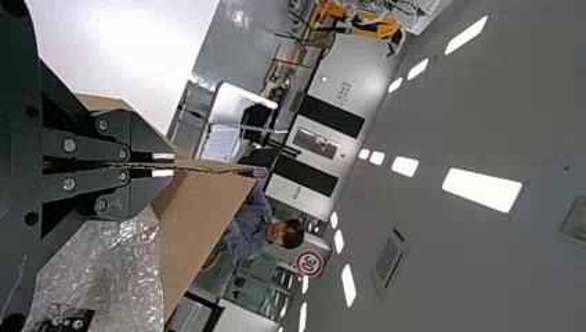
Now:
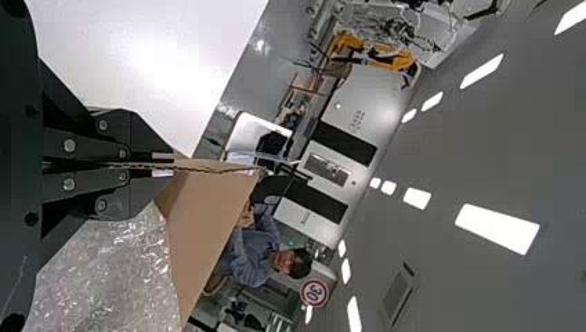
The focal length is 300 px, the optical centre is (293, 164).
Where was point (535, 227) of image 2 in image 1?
[517, 186]
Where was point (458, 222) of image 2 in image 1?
[444, 186]
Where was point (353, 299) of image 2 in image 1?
[346, 266]
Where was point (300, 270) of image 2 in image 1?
[293, 240]
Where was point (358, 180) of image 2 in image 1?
[347, 152]
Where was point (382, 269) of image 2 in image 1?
[373, 236]
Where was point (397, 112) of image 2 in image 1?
[383, 82]
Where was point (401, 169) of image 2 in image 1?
[390, 139]
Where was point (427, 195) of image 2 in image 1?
[415, 163]
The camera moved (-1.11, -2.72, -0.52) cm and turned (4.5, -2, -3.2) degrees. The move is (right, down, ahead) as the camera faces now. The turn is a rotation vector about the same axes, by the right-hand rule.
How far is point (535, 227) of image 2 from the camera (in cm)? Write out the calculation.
In image 1: (517, 186)
Lens distortion: small
Corrected for the turn = (517, 186) rotated by (-4.5, 2, 3.2) degrees = (534, 224)
Disparity in y = 224 - 227 = -3 px, too small to triangulate
Estimated depth ~ 227.9 cm
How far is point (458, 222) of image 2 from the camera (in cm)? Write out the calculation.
In image 1: (444, 186)
Lens distortion: small
Corrected for the turn = (444, 186) rotated by (-4.5, 2, 3.2) degrees = (457, 219)
Disparity in y = 219 - 222 = -3 px, too small to triangulate
Estimated depth ~ 340.8 cm
